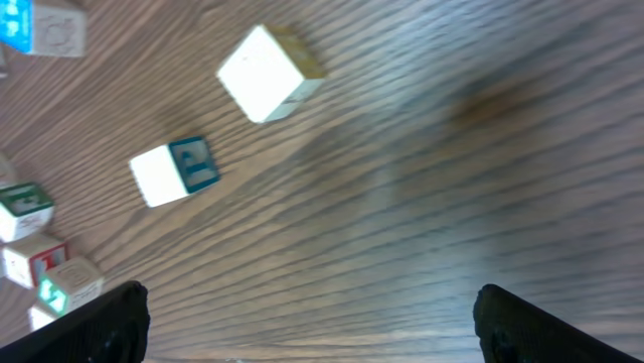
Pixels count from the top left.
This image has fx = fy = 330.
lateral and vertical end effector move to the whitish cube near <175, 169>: 7cm to the left / 1cm up
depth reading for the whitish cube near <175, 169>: 17cm
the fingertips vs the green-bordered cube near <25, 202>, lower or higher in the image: lower
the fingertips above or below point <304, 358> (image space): above
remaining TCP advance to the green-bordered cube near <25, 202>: 15cm
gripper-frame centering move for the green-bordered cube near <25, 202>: 23cm to the left / 5cm down
